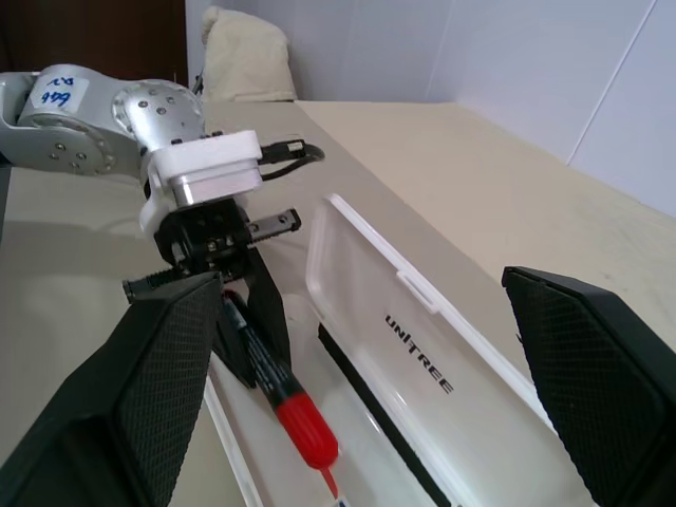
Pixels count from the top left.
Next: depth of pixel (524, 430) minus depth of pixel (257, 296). Close to -0.062 m.
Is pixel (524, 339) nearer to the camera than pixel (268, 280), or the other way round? Pixel (524, 339) is nearer the lens.
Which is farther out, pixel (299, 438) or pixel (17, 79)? I'd go with pixel (17, 79).
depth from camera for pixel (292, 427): Roughly 0.185 m from the viewpoint.
